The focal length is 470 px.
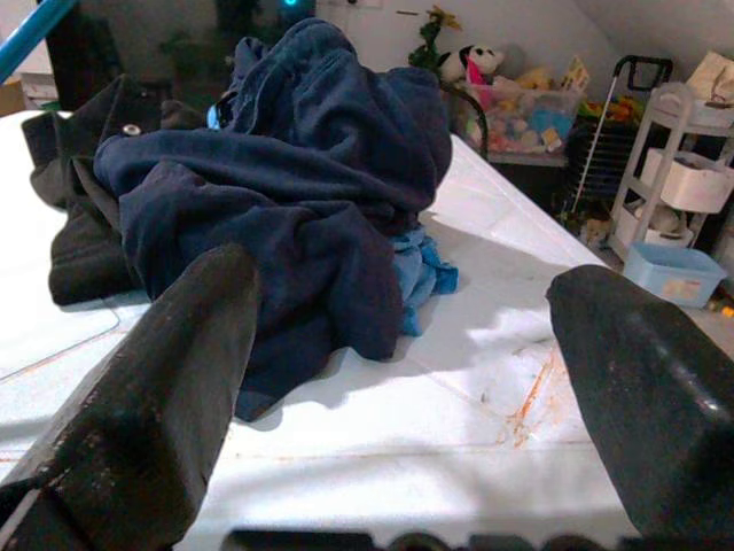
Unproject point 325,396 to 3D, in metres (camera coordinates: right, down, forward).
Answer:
(-0.020, 0.061, 0.226)

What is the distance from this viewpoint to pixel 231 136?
266mm

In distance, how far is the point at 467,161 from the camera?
68.1cm

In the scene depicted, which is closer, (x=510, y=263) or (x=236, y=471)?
(x=236, y=471)

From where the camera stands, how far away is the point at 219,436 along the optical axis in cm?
8.2

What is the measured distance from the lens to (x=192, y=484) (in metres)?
0.068

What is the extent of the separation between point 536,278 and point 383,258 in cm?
16.9

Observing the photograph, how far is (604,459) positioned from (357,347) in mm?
169

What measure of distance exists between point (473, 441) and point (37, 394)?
195 millimetres

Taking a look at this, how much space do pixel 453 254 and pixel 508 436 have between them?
197mm

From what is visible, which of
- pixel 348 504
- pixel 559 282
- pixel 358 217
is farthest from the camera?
pixel 358 217

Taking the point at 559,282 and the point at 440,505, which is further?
the point at 440,505

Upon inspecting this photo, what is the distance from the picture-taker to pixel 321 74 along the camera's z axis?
0.303m

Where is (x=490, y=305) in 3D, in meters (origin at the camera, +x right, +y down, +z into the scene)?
(0.086, 0.024, 0.323)

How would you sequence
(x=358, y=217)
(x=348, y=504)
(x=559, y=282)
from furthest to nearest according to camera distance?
1. (x=358, y=217)
2. (x=348, y=504)
3. (x=559, y=282)

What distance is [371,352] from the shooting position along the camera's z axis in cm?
24.6

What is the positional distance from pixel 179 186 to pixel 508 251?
11.04 inches

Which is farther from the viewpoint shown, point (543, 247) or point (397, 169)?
point (543, 247)

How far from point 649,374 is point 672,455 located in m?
0.011

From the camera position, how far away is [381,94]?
0.303 meters

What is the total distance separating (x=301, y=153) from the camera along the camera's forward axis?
0.264 m

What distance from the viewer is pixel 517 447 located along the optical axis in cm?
21.4

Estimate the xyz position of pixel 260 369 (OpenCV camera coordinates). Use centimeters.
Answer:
(-4.8, 4.5, 21.6)
